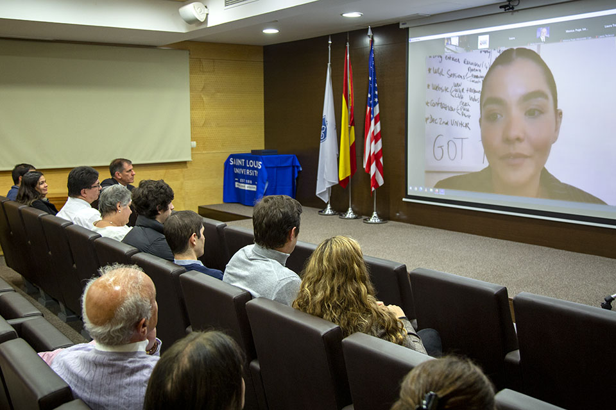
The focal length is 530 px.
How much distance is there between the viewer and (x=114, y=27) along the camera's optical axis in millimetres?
6180

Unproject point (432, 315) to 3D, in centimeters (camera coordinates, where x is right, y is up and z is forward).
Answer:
(58, -52, 249)

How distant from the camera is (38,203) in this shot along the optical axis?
4.96 meters

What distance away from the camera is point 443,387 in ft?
2.89

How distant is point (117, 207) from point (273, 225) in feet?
6.19

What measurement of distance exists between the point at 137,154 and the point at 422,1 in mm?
4588

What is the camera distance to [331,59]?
7676 millimetres

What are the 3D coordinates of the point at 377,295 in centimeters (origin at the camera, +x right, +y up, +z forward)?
(37, -48, 282)

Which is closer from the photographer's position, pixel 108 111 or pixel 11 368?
pixel 11 368

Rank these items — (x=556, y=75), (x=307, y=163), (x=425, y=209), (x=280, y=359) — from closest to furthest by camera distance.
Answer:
(x=280, y=359) → (x=556, y=75) → (x=425, y=209) → (x=307, y=163)

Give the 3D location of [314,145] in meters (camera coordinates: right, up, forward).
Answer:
(0.10, 0.92, 8.12)

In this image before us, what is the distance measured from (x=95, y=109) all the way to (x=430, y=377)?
7411 mm

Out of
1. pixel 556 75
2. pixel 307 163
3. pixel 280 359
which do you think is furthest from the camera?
pixel 307 163

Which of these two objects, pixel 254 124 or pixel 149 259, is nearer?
pixel 149 259

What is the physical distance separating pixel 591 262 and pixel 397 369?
408 centimetres

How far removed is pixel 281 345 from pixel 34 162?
6214mm

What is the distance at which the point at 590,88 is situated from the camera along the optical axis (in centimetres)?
497

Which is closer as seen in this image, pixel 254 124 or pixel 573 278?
pixel 573 278

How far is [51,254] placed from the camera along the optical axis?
423cm

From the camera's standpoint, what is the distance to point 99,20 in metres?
6.00

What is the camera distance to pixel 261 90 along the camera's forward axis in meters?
8.97

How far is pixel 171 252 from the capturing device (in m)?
3.36

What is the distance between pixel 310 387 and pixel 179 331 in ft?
3.45
